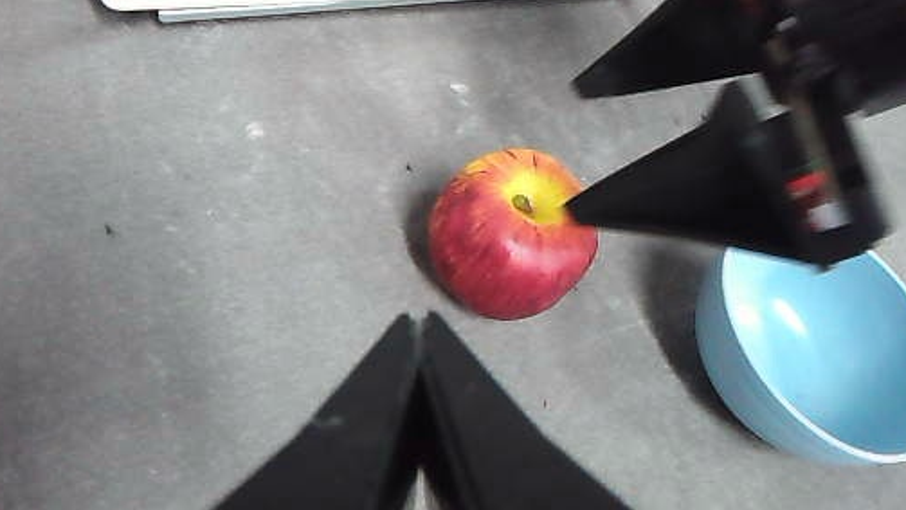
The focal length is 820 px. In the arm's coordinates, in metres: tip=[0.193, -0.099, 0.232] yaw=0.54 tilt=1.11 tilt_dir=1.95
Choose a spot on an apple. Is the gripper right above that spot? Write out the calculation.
Apple: at (512, 235)
Going straight down, the gripper lands: below the picture
Offset right in the picture ≈ 0.086 m
Offset up in the picture ≈ 0.135 m
Picture right, in the arm's axes = (cos(yaw), sin(yaw)) = (cos(0.54), sin(0.54)) = (0.858, 0.514)
Picture up, in the arm's axes = (-sin(yaw), cos(yaw)) = (-0.514, 0.858)
Move = offset right · picture right + offset up · picture up = 0.086 · (0.858, 0.514) + 0.135 · (-0.514, 0.858) = (0.004, 0.160) m
New position = tip + move = (0.193, -0.099) + (0.004, 0.160) = (0.197, 0.061) m
Distance to move = √(0.004² + 0.160²) = 0.160 m
Lined up (within 0.02 m)? 0.160 ≥ 0.02, so no
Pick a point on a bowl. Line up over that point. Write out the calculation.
Bowl: at (818, 354)
Going straight down, the gripper lands: below the picture
Offset right in the picture ≈ 0.278 m
Offset up in the picture ≈ 0.139 m
Picture right, in the arm's axes = (cos(yaw), sin(yaw)) = (cos(0.54), sin(0.54)) = (0.858, 0.514)
Picture up, in the arm's axes = (-sin(yaw), cos(yaw)) = (-0.514, 0.858)
Move = offset right · picture right + offset up · picture up = 0.278 · (0.858, 0.514) + 0.139 · (-0.514, 0.858) = (0.167, 0.262) m
New position = tip + move = (0.193, -0.099) + (0.167, 0.262) = (0.360, 0.163) m
Distance to move = √(0.167² + 0.262²) = 0.311 m
Lined up to begin with (within 0.02 m)? 0.311 ≥ 0.02, so no
